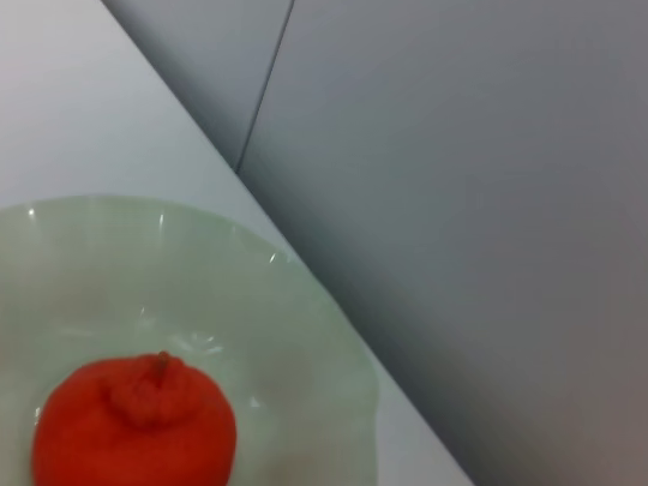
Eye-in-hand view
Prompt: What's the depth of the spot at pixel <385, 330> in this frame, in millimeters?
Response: 476

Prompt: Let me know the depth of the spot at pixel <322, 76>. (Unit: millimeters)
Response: 466

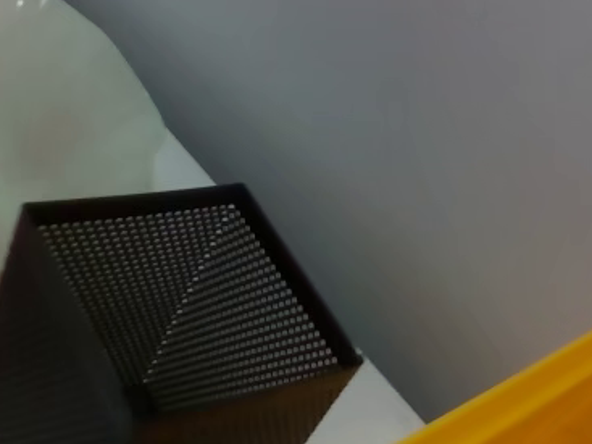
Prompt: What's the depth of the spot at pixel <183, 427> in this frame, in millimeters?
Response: 236

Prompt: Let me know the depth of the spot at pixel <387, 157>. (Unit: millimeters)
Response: 437

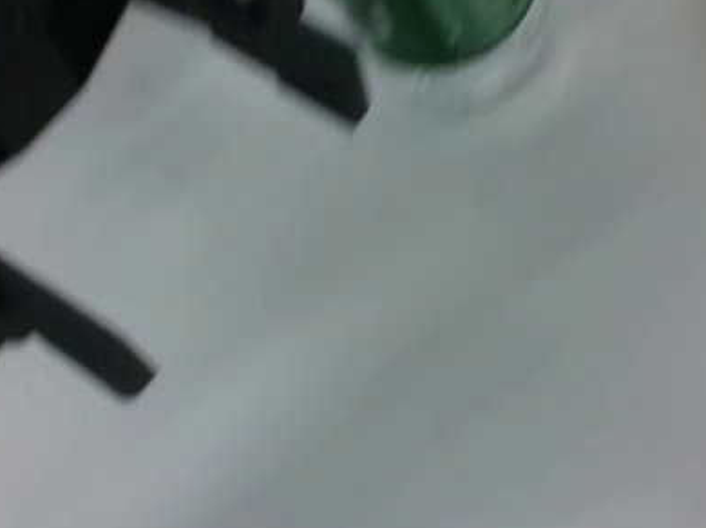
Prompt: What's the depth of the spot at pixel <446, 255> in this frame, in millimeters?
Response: 331

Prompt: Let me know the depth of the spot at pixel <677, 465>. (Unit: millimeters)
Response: 285

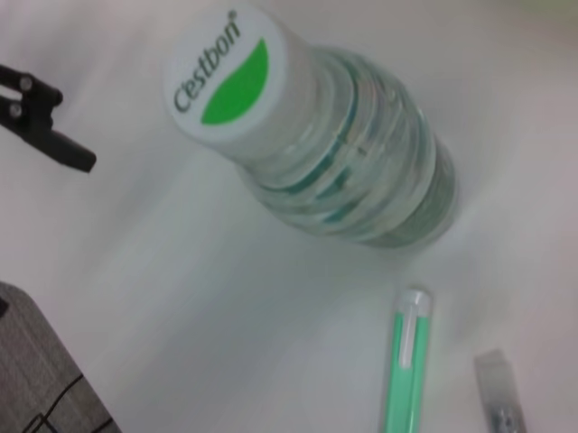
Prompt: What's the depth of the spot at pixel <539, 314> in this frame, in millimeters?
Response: 247

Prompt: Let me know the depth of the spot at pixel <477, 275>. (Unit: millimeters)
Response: 259

